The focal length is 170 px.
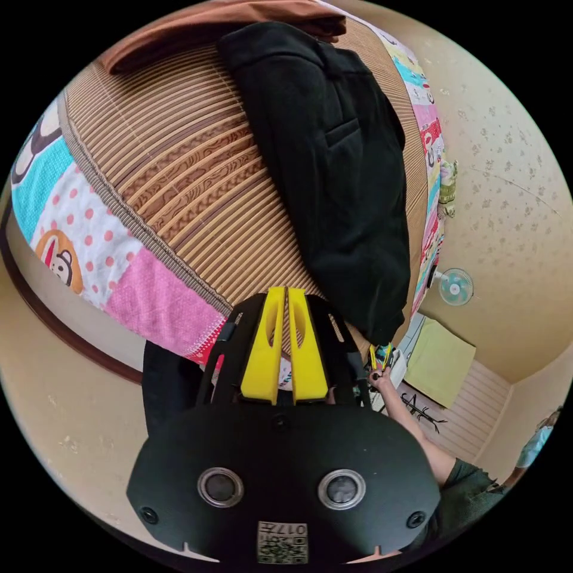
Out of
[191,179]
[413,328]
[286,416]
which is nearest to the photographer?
[286,416]

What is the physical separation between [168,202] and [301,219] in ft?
0.445

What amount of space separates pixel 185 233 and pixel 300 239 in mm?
128

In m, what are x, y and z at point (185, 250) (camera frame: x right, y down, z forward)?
(-0.095, -0.039, 0.138)

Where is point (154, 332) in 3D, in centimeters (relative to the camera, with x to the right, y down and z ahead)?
(-14.8, 4.4, 15.0)

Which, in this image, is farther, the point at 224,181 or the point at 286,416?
the point at 224,181

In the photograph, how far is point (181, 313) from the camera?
0.157 m

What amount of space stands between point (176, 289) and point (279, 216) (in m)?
0.137

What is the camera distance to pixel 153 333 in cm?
15.0

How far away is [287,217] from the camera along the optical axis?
0.633 feet

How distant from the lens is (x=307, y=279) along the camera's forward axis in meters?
0.256

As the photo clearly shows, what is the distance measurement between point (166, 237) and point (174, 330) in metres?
0.101

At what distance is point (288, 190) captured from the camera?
6.13 inches

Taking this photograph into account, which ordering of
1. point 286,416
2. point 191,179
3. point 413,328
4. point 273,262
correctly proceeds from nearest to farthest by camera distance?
point 286,416
point 191,179
point 273,262
point 413,328

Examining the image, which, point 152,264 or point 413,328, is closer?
point 152,264

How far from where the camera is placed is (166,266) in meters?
0.131

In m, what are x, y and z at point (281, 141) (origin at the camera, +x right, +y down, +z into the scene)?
(-0.006, -0.136, 0.115)

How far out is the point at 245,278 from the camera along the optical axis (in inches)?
7.49

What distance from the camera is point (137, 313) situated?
0.128 m

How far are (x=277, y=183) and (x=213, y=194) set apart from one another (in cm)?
6.7

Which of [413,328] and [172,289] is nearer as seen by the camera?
[172,289]

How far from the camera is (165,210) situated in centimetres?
11.1
